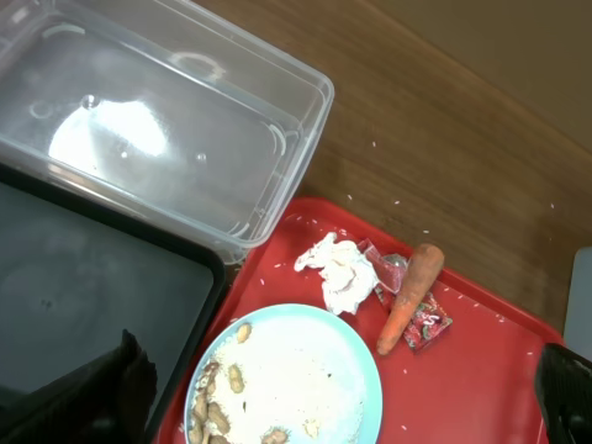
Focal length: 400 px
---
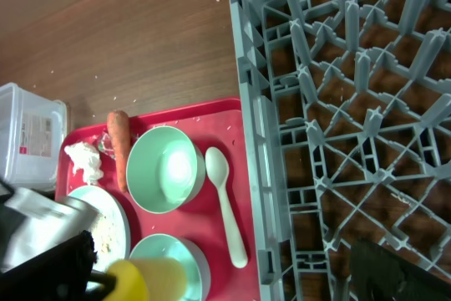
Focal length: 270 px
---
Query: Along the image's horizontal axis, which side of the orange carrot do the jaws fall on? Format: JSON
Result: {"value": "right"}
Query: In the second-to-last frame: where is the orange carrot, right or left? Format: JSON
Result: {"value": "right"}
